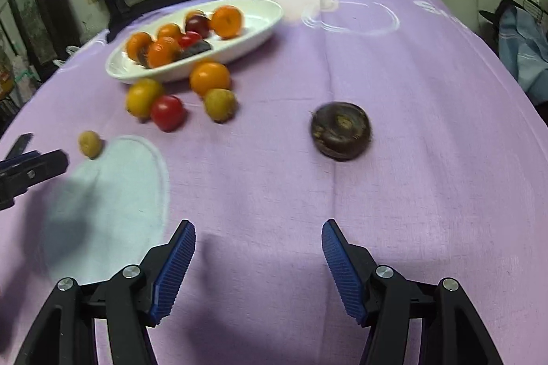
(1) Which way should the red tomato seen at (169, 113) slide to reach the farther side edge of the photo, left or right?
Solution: Right
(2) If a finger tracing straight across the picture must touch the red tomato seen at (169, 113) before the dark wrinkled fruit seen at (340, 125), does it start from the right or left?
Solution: Left
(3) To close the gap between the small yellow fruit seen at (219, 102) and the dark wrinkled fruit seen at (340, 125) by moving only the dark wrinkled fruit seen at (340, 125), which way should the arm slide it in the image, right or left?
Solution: Left
